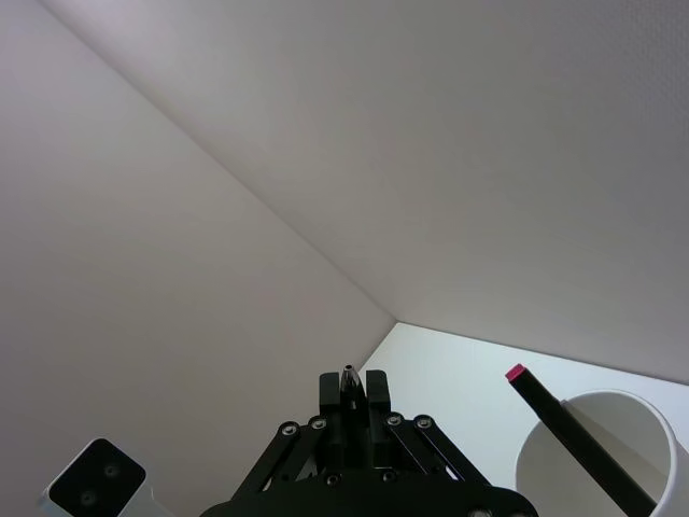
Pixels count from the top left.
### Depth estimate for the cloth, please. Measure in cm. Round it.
no cloth visible

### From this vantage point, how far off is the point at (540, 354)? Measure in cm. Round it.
47

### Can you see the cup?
yes

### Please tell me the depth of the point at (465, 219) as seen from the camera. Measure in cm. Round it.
35

